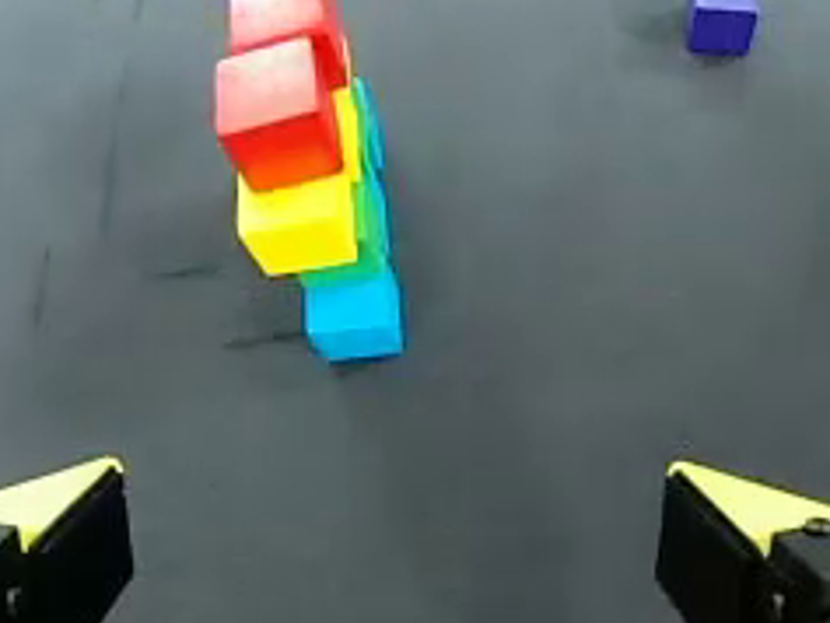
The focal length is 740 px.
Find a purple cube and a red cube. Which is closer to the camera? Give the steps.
Purple cube: at (726, 12), depth ≈ 30.4 cm
Red cube: at (274, 127), depth ≈ 20.1 cm
Compare the depths: 20.1 < 30.4
Closer to the camera: red cube
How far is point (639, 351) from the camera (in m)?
0.265
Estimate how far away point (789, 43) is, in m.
0.324
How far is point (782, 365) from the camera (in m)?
0.249
